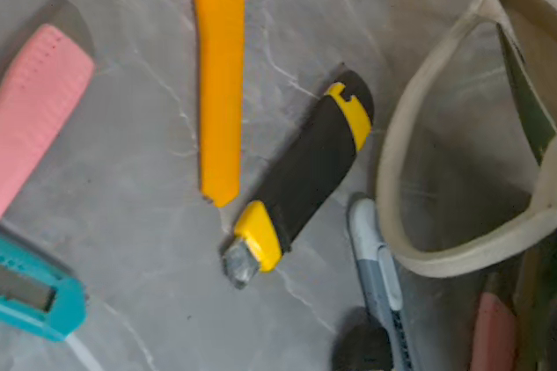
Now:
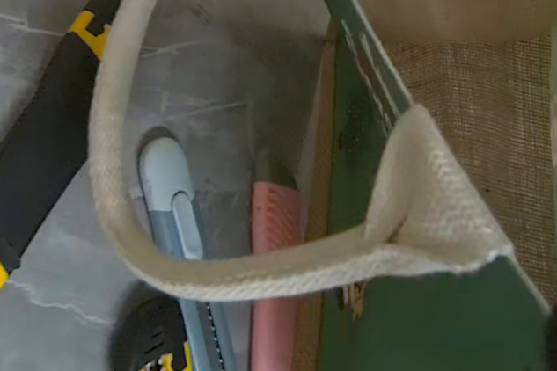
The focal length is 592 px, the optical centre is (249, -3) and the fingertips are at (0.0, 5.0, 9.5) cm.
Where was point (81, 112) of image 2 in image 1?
[338, 152]
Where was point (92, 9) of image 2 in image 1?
[343, 82]
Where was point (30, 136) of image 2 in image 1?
[300, 159]
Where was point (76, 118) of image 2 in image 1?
[333, 155]
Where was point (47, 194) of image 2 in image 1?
[308, 206]
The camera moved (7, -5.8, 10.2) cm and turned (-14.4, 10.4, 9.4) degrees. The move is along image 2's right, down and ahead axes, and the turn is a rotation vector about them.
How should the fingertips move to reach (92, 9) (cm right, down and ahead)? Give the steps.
In image 1: (343, 82)
Lens distortion: small
Corrected for the turn = (343, 82) rotated by (14.4, -10.4, -9.4) degrees = (235, -75)
Shift in x = 235 - 92 = 143 px
Pixels from centre = 235 - 249 = -14 px
Depth = (focal length * move right - pixels from centre * move ahead) / shift = (592 * 7 - (-14) * 10.2) / 143 = (4144 - (-142.8)) / 143 = 4286.8 / 143 = 30.0 cm
Right of the camera = (x - centre x) * depth / focal length = (92 - 249) * 30.0 / 592 = -8.0 cm
Down from the camera = (y - centre y) * depth / focal length = (9 - (-3)) * 30.0 / 592 = 0.6 cm
Offset = (right, down, depth) - fingertips = (-8.0, 0.6, 30.0) - (0.0, 5.0, 9.5) = (-8.0, -4.4, 20.5) cm
Is that point where the fingertips would close? no
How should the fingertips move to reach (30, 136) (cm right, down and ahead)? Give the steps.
In image 1: (300, 159)
Lens distortion: small
Corrected for the turn = (300, 159) rotated by (14.4, -10.4, -9.4) degrees = (205, 5)
Shift in x = 205 - 30 = 175 px
Pixels from centre = 205 - 249 = -44 px
Depth = (focal length * move right - pixels from centre * move ahead) / shift = (592 * 7 - (-44) * 10.2) / 175 = (4144 - (-448.8)) / 175 = 4592.8 / 175 = 26.2 cm
Right of the camera: about -9.7 cm
Down from the camera: about 5.8 cm
Offset = (right, down, depth) - fingertips = (-9.7, 5.8, 26.2) - (0.0, 5.0, 9.5) = (-9.7, 0.8, 16.7) cm
Is that point where the fingertips would close? no
